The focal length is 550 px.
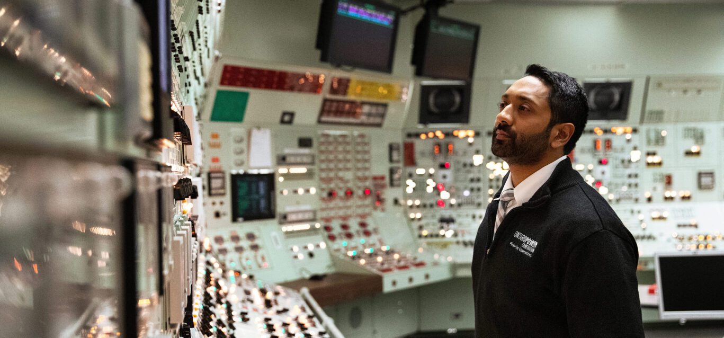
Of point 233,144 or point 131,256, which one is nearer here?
point 131,256

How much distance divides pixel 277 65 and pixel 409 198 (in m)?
2.02

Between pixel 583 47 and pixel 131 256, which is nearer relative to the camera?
pixel 131 256

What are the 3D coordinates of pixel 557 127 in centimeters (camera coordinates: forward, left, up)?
(154, -54, 11)

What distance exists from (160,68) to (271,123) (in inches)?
143

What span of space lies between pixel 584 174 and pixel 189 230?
5074 mm

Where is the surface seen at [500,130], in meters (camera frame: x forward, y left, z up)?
(1.58, -0.39, 0.11)

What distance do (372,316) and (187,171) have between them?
3.13m

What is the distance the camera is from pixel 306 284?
3.96 m

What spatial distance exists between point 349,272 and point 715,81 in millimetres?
4289

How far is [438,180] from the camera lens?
18.2 feet

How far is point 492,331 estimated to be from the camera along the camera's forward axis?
1506mm

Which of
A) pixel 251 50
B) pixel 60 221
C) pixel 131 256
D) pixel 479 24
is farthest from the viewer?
pixel 479 24

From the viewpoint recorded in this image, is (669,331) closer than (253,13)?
No

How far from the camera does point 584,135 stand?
18.7 feet

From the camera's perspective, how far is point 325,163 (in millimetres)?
4828

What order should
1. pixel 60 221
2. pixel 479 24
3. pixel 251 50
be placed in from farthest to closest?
pixel 479 24, pixel 251 50, pixel 60 221

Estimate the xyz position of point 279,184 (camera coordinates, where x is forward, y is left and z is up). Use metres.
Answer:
(4.47, 0.66, -0.12)

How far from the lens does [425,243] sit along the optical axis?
533 cm

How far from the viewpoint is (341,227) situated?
482 centimetres

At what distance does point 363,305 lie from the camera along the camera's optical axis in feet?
15.5

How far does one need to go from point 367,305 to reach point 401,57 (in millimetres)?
2269

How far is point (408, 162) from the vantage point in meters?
5.50
